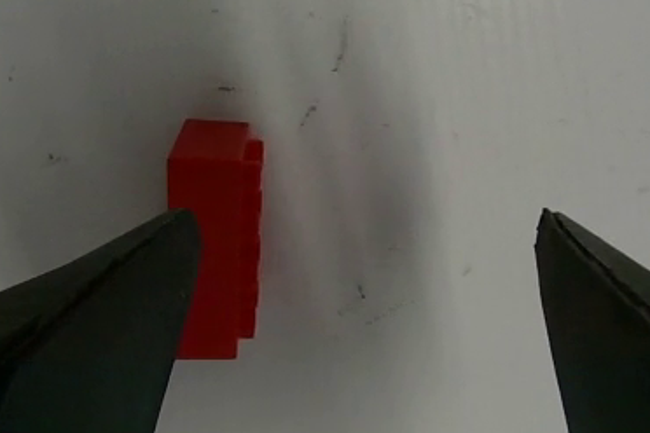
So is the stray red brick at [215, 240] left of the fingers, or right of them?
left
